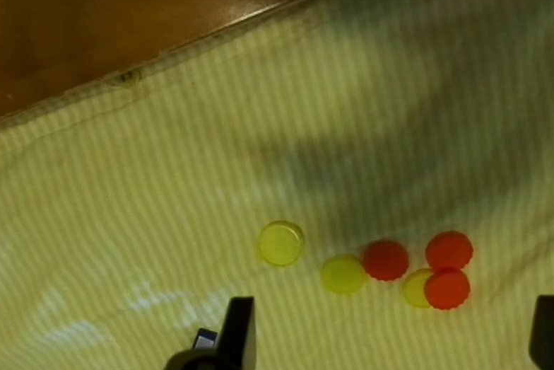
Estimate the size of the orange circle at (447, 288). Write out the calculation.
Actual size ≈ 3.2 cm
Edge pixels: (425, 296), (469, 282)
Apparent size = √((469 - 425)² + (296 - 282)²) = 46 px
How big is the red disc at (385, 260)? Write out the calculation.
Actual size ≈ 3.2 cm
Edge pixels: (362, 260), (408, 260)
Apparent size = 408 - 362 = 46 px
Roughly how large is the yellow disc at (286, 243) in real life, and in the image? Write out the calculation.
Actual size ≈ 3.1 cm
Edge pixels: (258, 243), (303, 243)
Apparent size = 303 - 258 = 45 px
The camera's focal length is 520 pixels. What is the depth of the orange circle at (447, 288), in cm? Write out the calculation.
Depth = focal length · actual size / apparent size = 520 · 3.2 / 46 = 36.2 cm
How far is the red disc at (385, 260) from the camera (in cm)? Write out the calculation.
Depth = focal length · actual size / apparent size = 520 · 3.2 / 46 = 36.2 cm
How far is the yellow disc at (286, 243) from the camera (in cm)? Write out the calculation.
Depth = focal length · actual size / apparent size = 520 · 3.1 / 45 = 35.8 cm
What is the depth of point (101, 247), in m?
0.37
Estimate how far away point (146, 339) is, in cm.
41.2
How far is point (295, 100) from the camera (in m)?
0.33
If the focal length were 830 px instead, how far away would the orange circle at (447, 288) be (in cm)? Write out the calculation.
Depth = focal length · actual size / apparent size = 830 · 3.2 / 46 = 57.7 cm
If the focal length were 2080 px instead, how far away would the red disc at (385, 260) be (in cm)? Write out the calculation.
Depth = focal length · actual size / apparent size = 2080 · 3.2 / 46 = 144.7 cm
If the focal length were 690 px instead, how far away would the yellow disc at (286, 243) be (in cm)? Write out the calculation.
Depth = focal length · actual size / apparent size = 690 · 3.1 / 45 = 47.5 cm
